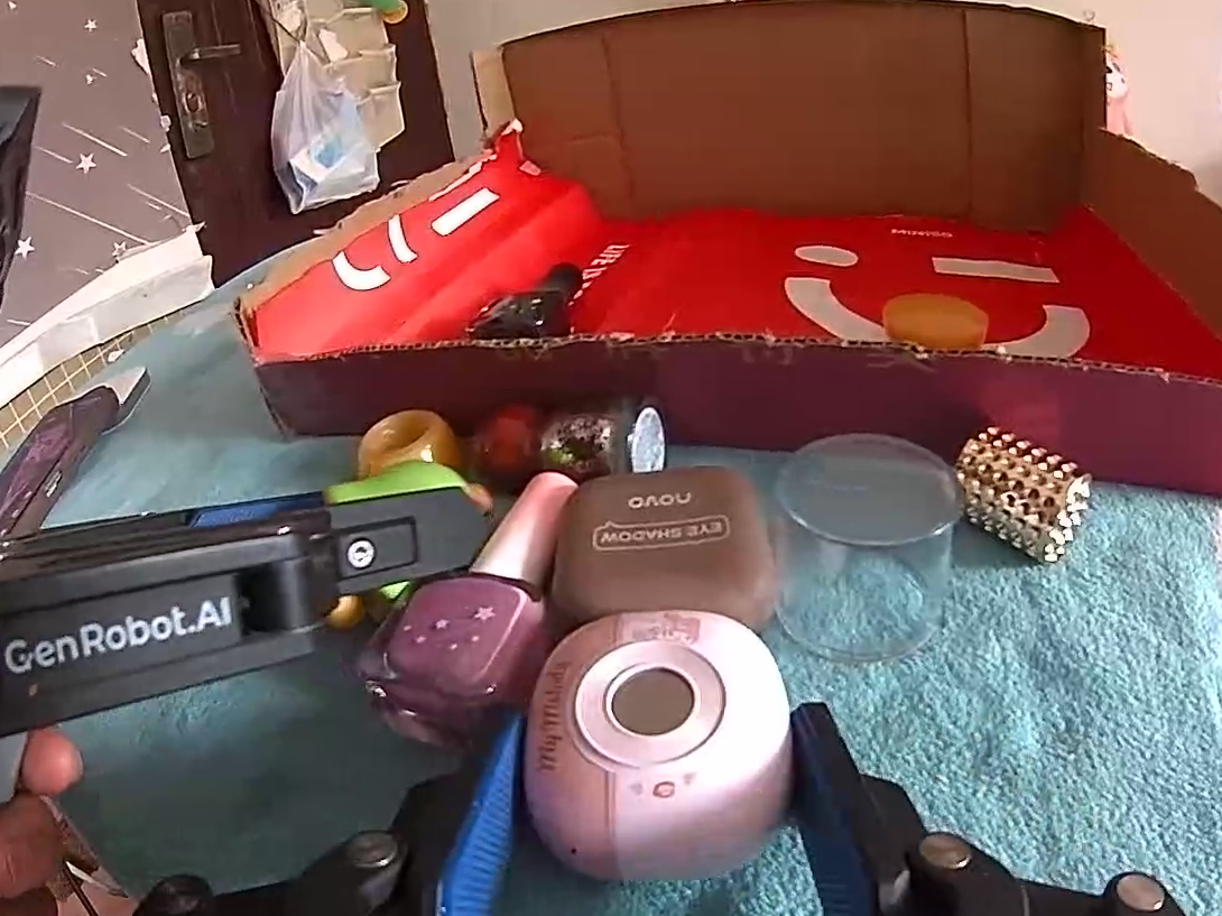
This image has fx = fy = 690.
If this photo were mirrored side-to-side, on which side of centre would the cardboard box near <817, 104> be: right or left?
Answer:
Left.
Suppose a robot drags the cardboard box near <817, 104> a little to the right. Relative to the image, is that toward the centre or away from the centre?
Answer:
Away from the centre.
